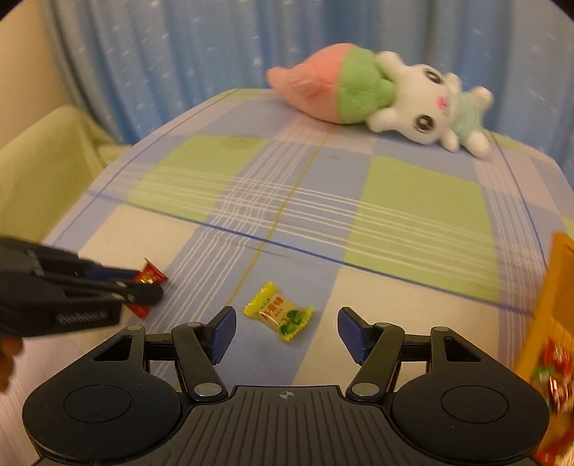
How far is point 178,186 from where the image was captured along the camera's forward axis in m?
0.319

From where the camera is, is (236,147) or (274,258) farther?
(236,147)

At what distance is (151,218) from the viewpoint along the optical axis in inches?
11.27

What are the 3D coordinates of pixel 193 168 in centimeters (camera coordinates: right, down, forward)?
(-12.3, -10.9, 34.3)

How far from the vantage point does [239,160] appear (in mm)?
342

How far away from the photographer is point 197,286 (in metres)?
0.221

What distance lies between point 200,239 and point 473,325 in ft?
0.836

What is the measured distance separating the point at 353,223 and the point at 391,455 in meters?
0.225

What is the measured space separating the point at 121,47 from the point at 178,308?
1.055 m

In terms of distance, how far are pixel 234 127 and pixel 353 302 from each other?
0.360m

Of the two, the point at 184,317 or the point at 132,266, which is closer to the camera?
the point at 184,317

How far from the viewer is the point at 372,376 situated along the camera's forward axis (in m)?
0.063

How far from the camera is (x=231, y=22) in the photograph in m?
0.492

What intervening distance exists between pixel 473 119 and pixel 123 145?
126.2 cm

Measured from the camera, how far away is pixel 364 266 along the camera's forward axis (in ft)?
0.708

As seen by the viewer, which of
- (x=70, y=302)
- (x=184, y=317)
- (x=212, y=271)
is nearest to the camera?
(x=70, y=302)

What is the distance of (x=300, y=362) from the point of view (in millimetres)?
171

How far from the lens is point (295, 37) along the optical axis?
1.600 ft

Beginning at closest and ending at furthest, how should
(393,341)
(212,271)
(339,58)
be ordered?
(393,341), (212,271), (339,58)

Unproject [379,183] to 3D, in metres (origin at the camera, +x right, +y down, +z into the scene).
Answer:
(0.106, -0.073, 0.283)

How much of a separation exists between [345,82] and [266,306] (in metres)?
0.300

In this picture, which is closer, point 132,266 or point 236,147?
point 132,266

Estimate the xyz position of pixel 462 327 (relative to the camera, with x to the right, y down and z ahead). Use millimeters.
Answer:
(137, 60, 168)
